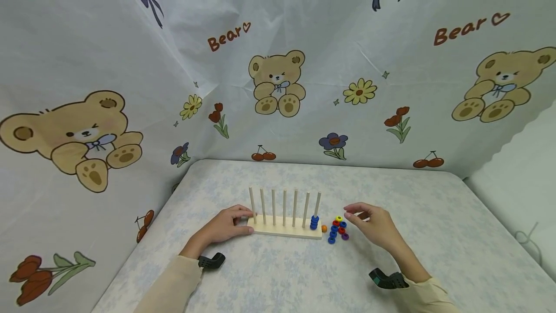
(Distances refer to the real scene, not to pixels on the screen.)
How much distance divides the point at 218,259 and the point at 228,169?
0.38 metres

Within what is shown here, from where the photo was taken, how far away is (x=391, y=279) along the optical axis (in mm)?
403

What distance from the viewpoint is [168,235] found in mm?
570

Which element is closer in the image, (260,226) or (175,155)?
(260,226)

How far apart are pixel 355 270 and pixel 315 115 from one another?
48.7 centimetres

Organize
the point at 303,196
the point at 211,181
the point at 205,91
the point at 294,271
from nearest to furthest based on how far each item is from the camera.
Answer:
the point at 294,271, the point at 205,91, the point at 303,196, the point at 211,181

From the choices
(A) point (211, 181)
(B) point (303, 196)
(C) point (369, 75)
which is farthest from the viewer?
(A) point (211, 181)

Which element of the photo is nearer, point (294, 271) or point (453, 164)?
point (294, 271)

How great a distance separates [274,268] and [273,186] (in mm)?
292

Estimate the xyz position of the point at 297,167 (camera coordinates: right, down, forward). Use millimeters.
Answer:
(87, 48, 789)

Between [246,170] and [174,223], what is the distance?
1.024 ft

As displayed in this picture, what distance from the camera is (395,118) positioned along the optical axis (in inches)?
25.46

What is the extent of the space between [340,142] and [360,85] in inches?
8.95

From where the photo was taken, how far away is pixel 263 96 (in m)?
0.63

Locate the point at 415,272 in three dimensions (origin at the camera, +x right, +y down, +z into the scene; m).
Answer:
(0.255, 0.234, 0.371)

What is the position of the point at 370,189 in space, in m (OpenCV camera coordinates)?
(0.321, 0.125, 0.691)

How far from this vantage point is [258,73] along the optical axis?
0.57 meters

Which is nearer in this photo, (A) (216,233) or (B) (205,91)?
(A) (216,233)

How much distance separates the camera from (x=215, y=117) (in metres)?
0.73

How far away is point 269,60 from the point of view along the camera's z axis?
0.54 metres

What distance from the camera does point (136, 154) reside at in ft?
1.65

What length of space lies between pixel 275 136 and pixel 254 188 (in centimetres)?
22.1

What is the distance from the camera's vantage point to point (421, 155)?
29.20 inches
